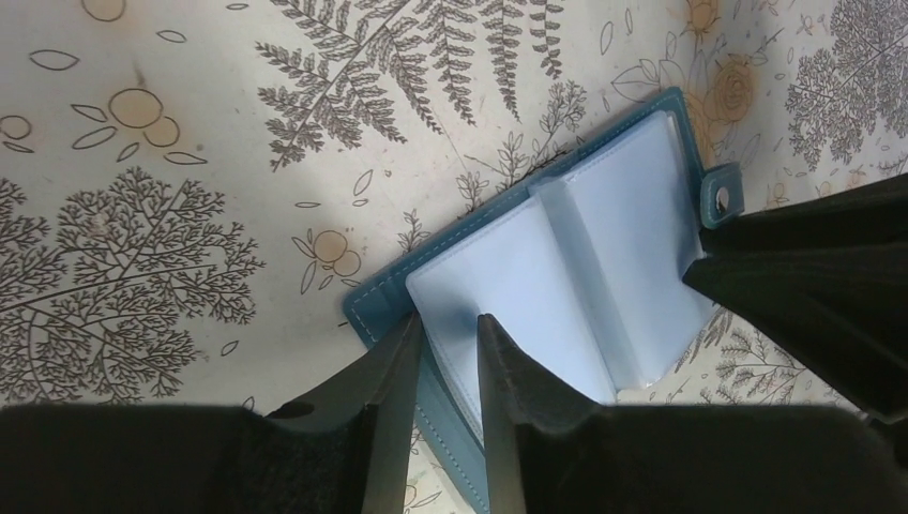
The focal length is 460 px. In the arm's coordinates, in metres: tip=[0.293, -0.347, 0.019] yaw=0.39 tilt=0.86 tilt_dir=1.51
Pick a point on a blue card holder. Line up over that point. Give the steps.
Blue card holder: at (376, 302)
Spot straight below the gripper: (445, 317)
Offset right in the image ≈ -0.022 m
Offset up in the image ≈ 0.006 m
Image right, in the arm's axes = (cos(yaw), sin(yaw)) = (cos(0.39), sin(0.39)) = (0.925, 0.380)
Image up, in the arm's axes = (-sin(yaw), cos(yaw)) = (-0.380, 0.925)
Move = offset right × image right + offset up × image up = -0.022 × (0.925, 0.380) + 0.006 × (-0.380, 0.925) = (-0.023, -0.003) m
Goal = tip + move = (0.293, -0.347) + (-0.023, -0.003) = (0.270, -0.350) m
Length of the move = √((-0.023)² + (-0.003)²) = 0.023 m
Already lined up (within 0.02 m)? 0.023 ≥ 0.02, so no
